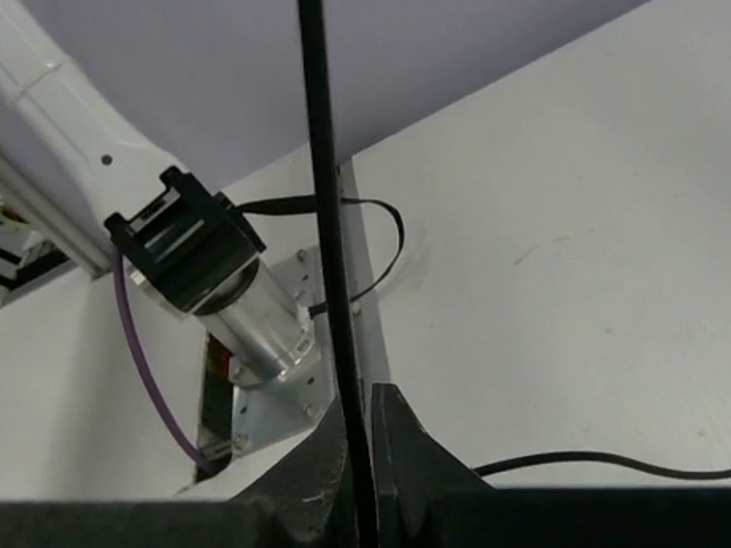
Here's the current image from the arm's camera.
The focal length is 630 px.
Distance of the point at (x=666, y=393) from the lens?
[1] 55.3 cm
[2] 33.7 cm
2
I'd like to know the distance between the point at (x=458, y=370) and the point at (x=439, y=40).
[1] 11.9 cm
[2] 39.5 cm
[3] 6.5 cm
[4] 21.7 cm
2
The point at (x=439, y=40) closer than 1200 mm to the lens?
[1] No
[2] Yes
2
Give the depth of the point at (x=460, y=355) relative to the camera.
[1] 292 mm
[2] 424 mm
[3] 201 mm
2
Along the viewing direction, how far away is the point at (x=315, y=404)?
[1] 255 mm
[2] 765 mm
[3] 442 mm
3
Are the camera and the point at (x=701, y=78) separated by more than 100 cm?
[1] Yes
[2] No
2
